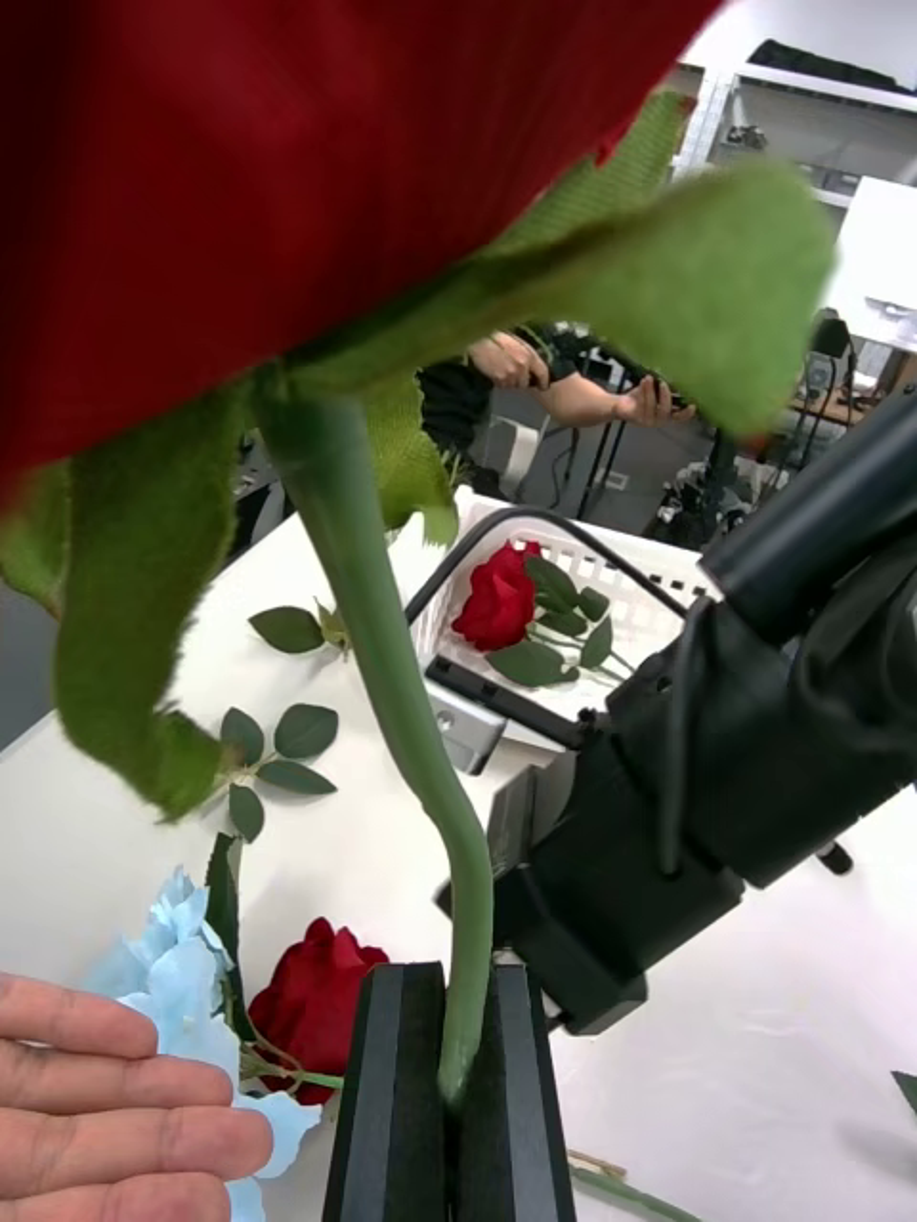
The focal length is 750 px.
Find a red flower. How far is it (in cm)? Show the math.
Location: (310, 1003)
Edges: (289, 1051), (357, 940)
Apparent size = √((357 - 289)² + (1051 - 940)²) = 130 px
True size ≈ 6.3 cm
Depth = focal length · true size / apparent size = 750 · 6.3 / 130 = 36.3 cm
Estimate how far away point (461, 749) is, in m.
0.268
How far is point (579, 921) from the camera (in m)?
0.245
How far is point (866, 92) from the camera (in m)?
3.496
